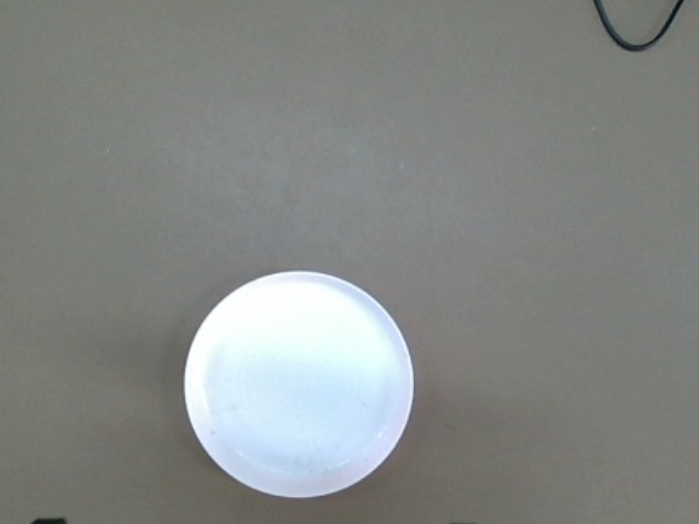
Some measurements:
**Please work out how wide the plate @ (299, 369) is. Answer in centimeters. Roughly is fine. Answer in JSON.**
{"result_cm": 19}

